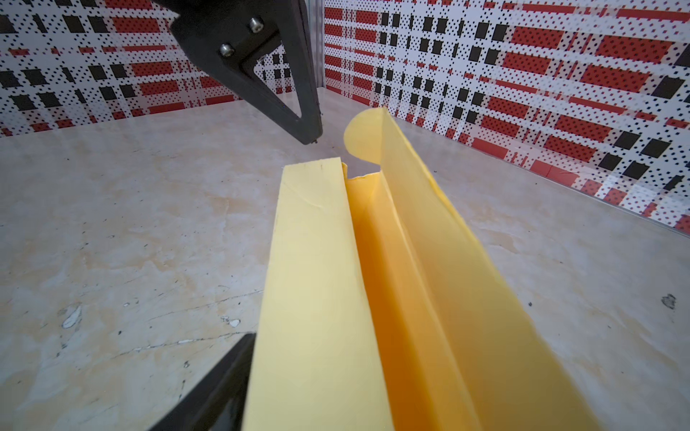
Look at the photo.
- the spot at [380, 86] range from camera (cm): 62.1
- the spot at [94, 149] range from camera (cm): 36.5
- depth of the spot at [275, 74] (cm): 66.6
